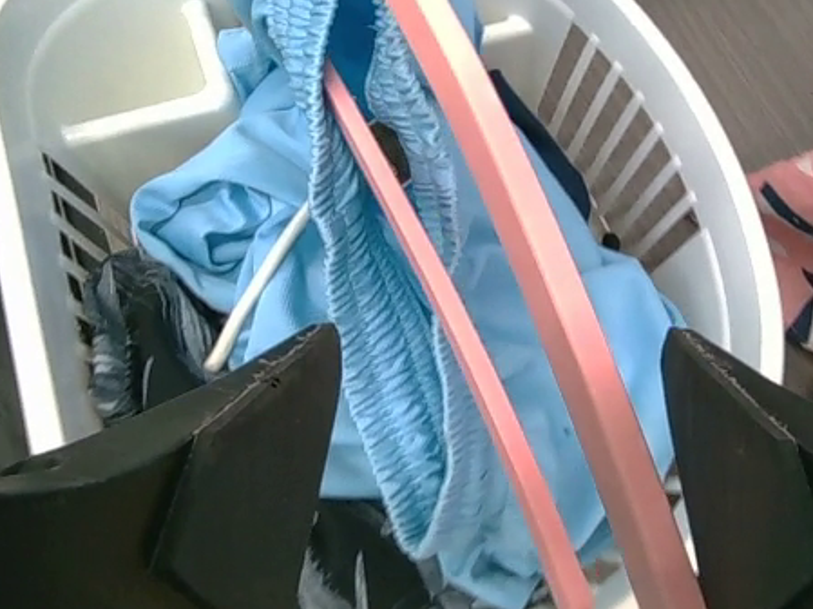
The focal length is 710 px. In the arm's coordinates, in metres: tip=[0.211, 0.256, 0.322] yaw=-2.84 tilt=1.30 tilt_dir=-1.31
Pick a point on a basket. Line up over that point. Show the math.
Basket: pixel (93, 71)
Where the gripper would land: (451, 443)
Error right in the image ~ -0.199 m
Error up in the image ~ 0.201 m
Image right, in the arm's axes = (cos(yaw), sin(yaw)) = (cos(-2.84), sin(-2.84)) = (-0.955, -0.297)
Image up, in the arm's axes = (-sin(yaw), cos(yaw)) = (0.297, -0.955)
Move = error right * image right + error up * image up = -0.199 * (-0.955, -0.297) + 0.201 * (0.297, -0.955) = (0.250, -0.133) m
Target = tip + move = (0.211, 0.256) + (0.250, -0.133) = (0.461, 0.123) m
Length of the move = sqrt(0.250**2 + (-0.133)**2) = 0.283 m
Lined up before the move (within 0.02 m)? 0.283 >= 0.02, so no
